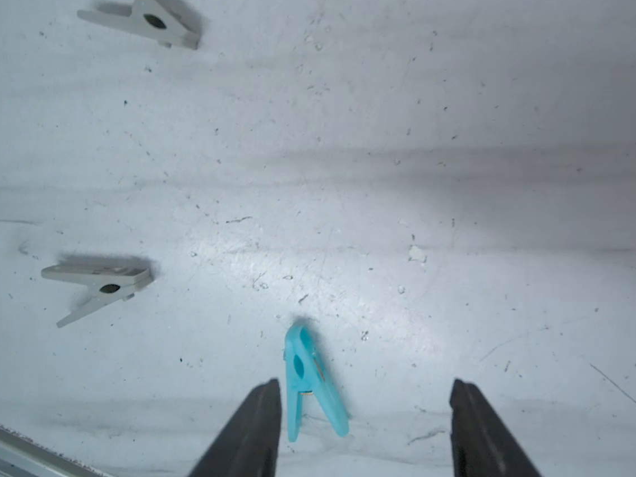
* **Cam view up-or-down from the gripper axis for the grey clothespin @ (x=149, y=19):** up
* **the grey clothespin @ (x=149, y=19) lateral displacement from the gripper axis (metres):** left by 0.10
* **L/R of the teal clothespin @ (x=306, y=377) w.r.t. gripper:** left
* **fingertip plane to the teal clothespin @ (x=306, y=377) (metres):** 0.07
* **lens-to-grey clothespin @ (x=149, y=19) distance (metres):** 0.17
